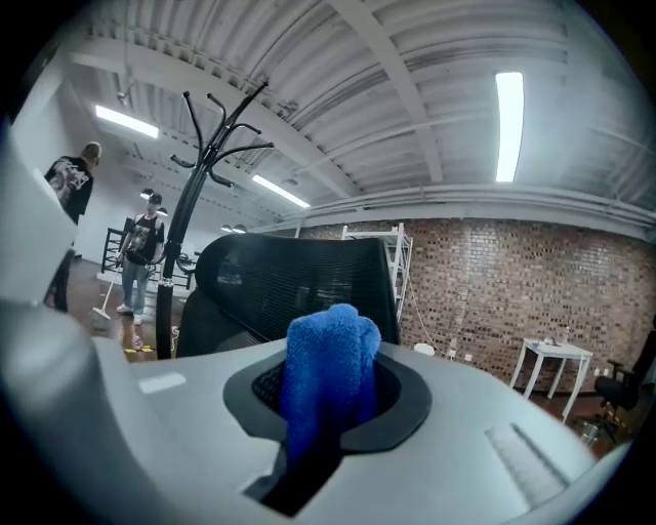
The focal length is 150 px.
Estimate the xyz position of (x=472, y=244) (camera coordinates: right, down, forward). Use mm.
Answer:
(2103, -213, 1833)

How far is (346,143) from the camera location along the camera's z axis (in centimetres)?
199.5

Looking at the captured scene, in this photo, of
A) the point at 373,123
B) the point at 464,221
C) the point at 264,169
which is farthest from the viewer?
the point at 264,169

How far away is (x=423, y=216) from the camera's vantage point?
237.9 cm

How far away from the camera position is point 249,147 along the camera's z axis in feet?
1.401

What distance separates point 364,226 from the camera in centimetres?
324.8

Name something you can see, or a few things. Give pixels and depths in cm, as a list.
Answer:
- blue fluffy cloth (328, 374): 7.7 cm

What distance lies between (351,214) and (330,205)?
0.519m

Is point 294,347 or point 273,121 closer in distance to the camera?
point 294,347

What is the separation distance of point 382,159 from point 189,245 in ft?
11.216

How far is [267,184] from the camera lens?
2.445 meters

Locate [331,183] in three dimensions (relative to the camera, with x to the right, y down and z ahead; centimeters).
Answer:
(0.7, -133.9, 256.7)

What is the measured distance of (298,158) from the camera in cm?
206.1

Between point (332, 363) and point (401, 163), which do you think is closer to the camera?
point (332, 363)

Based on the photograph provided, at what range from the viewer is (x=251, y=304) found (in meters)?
0.204

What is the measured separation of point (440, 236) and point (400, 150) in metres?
1.464

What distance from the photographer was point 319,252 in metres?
0.189

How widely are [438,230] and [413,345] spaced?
6.175ft
